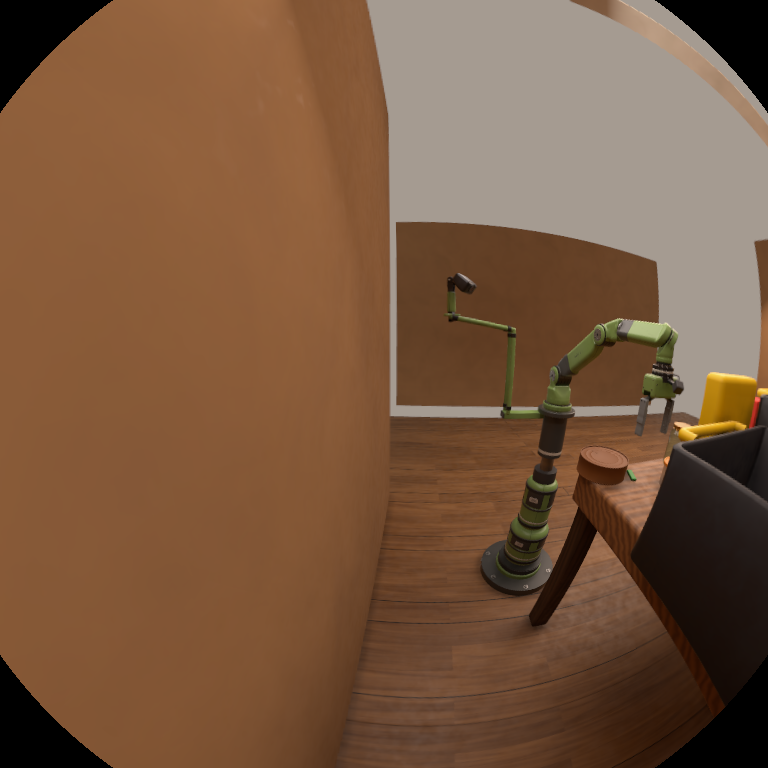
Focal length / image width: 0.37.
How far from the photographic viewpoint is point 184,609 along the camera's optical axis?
0.417ft

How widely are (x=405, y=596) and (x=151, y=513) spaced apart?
4.630ft

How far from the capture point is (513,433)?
325.2cm

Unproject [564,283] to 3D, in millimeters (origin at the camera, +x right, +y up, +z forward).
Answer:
(3042, 1694, 3897)

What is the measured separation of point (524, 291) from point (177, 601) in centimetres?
487.7

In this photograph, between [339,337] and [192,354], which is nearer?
[192,354]

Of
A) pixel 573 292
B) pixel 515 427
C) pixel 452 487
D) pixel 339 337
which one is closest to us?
pixel 339 337

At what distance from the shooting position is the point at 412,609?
1.039m

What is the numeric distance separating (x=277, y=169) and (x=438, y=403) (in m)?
4.434

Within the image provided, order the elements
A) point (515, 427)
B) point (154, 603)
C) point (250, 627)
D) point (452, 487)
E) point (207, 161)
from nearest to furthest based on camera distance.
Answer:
point (154, 603), point (207, 161), point (250, 627), point (452, 487), point (515, 427)

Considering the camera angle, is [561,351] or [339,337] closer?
[339,337]

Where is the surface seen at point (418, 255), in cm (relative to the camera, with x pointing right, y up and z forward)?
(54.0, 201.3, 410.7)

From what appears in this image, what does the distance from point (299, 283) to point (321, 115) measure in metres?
0.356

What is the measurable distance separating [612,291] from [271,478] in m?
5.800

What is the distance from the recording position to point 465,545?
58.06 inches

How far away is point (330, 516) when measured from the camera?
0.533 metres

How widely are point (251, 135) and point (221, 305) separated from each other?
7.52 inches

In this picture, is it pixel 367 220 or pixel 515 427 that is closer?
pixel 367 220

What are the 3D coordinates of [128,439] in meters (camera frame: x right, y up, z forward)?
(-0.150, -0.033, 0.116)

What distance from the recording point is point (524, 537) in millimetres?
1093

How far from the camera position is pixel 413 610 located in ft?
3.386

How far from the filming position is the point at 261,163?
0.223m

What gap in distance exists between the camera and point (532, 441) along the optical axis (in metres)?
2.967
